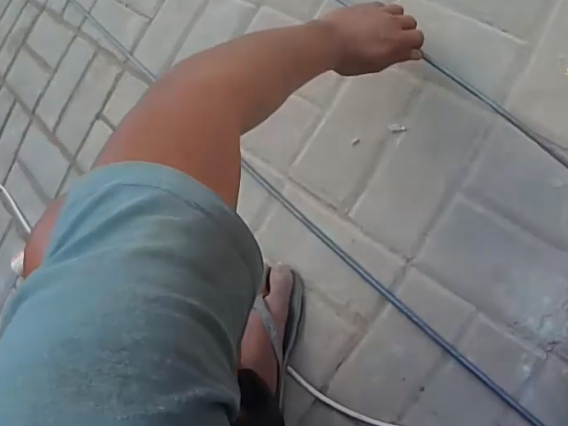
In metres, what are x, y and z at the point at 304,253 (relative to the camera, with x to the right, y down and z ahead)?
(0.028, 0.056, 0.694)

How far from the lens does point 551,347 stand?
53.2cm

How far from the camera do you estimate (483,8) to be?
0.61 metres

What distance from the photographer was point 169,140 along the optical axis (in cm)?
26.6

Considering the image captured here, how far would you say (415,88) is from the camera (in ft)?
2.11

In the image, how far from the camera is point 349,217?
67.4 centimetres

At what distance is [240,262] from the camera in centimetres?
24.5

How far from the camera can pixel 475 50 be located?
0.62 metres

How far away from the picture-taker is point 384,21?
53.5cm

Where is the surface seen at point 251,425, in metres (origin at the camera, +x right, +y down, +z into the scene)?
(-0.026, 0.180, 0.400)

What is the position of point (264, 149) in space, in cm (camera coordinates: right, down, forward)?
(-2.8, -9.4, 75.2)

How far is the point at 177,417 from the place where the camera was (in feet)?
0.47
